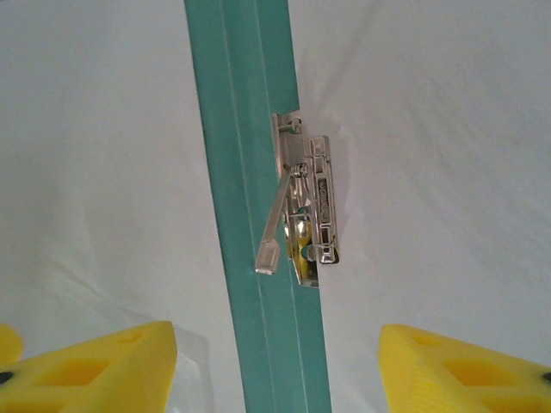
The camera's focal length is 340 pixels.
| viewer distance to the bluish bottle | bluish bottle not found |
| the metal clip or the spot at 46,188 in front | the metal clip |
